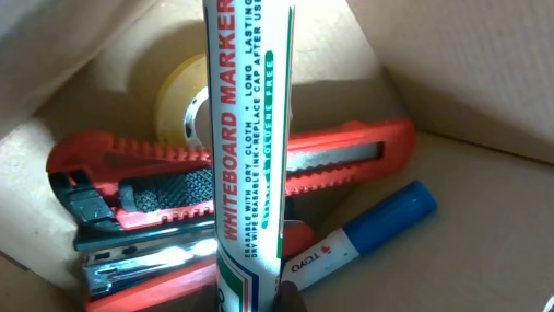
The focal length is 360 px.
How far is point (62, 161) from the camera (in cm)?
11.5
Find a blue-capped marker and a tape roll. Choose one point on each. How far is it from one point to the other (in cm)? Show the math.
Blue-capped marker: pixel (401, 210), depth ≈ 15.0 cm
Tape roll: pixel (183, 118), depth ≈ 13.6 cm
Difference in the image plane ≈ 9.8 cm
Depth difference = 15.0 − 13.6 = 1.4 cm
Straight-line distance = √(difference in the image plane² + depth difference²) = √(9.8² + 1.4²) = 9.9 cm
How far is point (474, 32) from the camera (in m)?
0.11
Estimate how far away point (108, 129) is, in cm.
14.3
